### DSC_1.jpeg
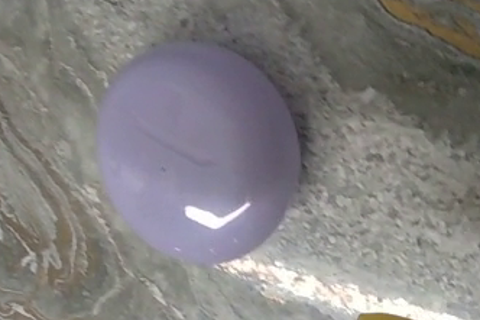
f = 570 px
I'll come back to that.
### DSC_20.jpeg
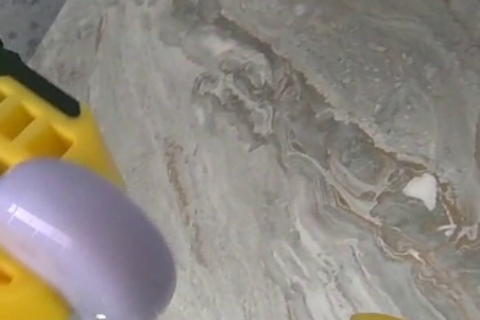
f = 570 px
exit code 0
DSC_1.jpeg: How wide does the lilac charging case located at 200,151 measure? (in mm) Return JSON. {"answer_mm": 45}
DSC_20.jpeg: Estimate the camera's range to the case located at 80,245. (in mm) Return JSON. {"answer_mm": 116}
